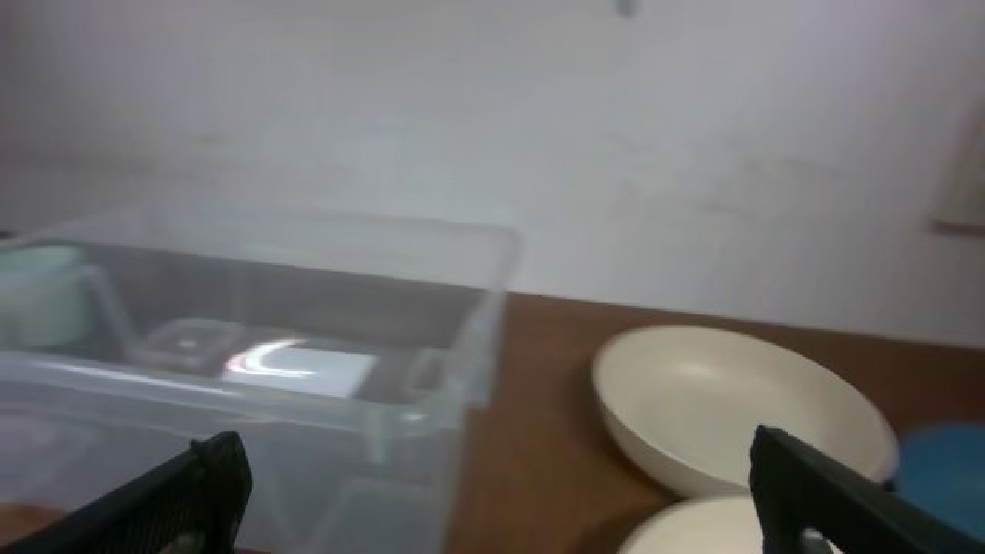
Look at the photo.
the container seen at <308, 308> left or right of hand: Left.
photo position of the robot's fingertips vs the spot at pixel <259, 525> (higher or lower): Higher.
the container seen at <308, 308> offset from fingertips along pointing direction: 369 mm.
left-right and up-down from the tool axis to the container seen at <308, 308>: Left by 183 mm, down by 168 mm.
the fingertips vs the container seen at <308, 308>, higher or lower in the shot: Lower.
